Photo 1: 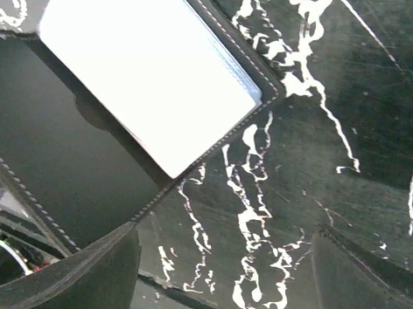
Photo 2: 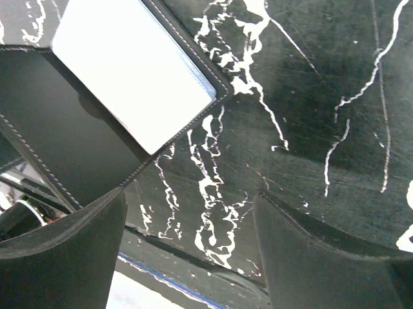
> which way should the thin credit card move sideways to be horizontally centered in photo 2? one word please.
right
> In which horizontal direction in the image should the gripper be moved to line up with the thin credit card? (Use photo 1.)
left
